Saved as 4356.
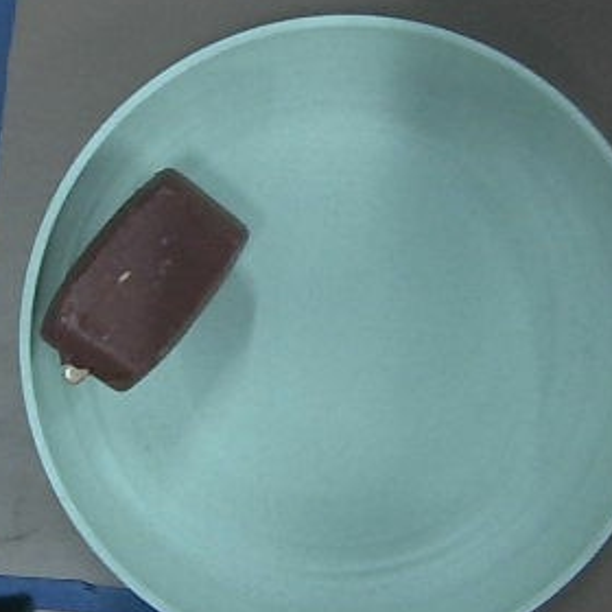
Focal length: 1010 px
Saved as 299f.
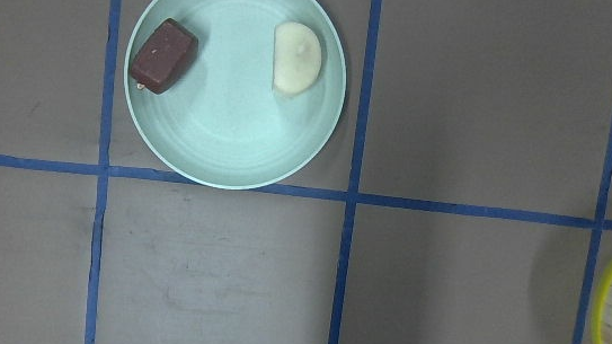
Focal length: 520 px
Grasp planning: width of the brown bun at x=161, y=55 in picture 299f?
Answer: 4 centimetres
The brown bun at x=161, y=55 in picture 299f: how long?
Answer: 6 centimetres
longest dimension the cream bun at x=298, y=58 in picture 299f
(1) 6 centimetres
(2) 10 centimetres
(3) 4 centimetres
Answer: 1
